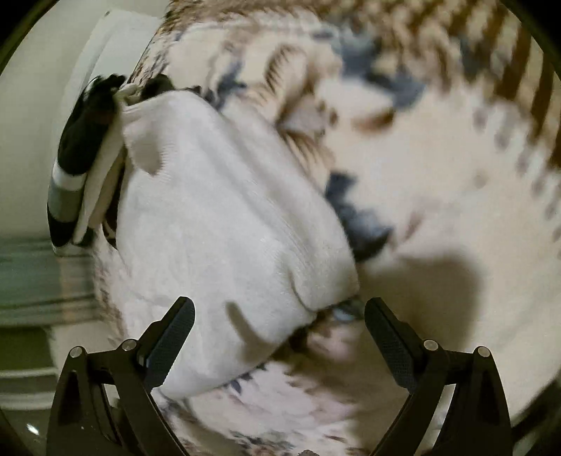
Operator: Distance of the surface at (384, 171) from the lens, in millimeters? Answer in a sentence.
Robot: The distance between the camera and the surface at (384, 171) comes out to 159 millimetres.
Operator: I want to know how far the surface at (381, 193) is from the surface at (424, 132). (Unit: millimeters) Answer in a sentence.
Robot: The distance from the surface at (381, 193) to the surface at (424, 132) is 68 millimetres.
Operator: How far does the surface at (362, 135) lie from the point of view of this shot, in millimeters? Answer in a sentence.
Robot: In camera coordinates, the surface at (362, 135) has a depth of 166 millimetres.
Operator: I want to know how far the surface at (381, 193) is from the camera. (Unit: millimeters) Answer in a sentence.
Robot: Relative to the camera, the surface at (381, 193) sits at a depth of 161 millimetres.
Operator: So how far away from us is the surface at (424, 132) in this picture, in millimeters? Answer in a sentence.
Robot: The z-distance from the camera to the surface at (424, 132) is 133 millimetres.
